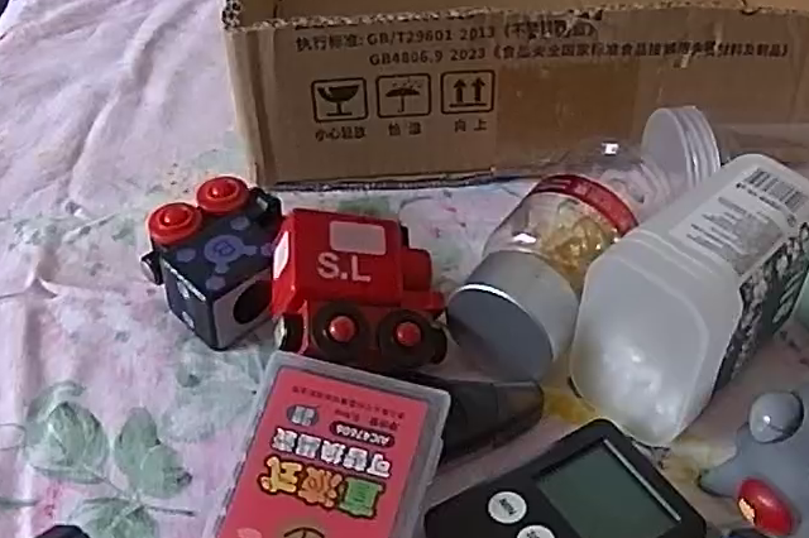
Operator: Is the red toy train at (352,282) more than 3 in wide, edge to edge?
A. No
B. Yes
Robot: A
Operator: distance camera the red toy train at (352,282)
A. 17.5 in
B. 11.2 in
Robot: B
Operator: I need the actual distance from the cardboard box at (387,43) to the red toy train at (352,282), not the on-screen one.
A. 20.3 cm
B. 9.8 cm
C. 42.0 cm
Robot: B
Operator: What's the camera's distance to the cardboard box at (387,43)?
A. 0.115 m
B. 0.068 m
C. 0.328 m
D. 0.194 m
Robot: C
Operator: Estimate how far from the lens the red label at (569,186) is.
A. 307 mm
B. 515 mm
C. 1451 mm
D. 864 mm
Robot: A
